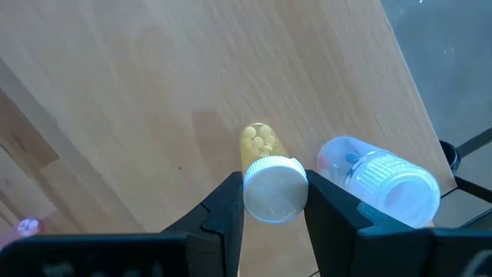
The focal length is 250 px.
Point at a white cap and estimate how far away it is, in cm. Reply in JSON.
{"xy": [275, 187], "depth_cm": 9.3}
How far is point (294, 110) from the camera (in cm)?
15.3
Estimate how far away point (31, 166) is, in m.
0.285
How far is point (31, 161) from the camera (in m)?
0.284
